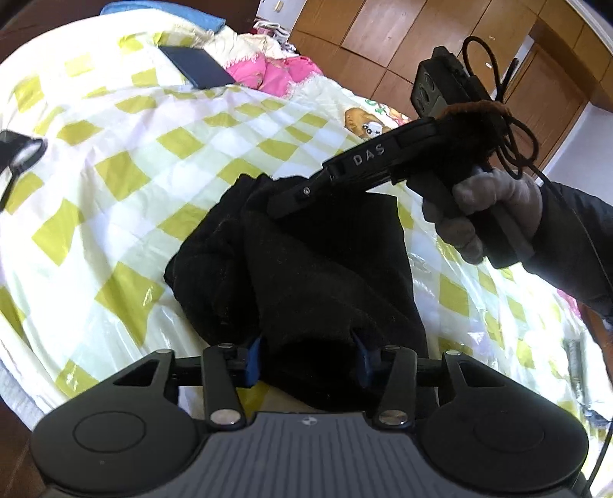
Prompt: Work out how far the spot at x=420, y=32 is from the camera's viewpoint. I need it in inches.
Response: about 58.5 inches

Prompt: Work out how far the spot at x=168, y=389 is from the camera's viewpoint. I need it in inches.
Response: about 2.8 inches

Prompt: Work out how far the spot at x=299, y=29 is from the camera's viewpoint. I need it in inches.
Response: about 67.3 inches

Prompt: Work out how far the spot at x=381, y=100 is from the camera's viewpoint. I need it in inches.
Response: about 75.3 inches

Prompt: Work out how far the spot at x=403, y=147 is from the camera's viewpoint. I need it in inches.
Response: about 6.2 inches

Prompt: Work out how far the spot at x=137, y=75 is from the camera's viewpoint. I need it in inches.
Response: about 14.6 inches

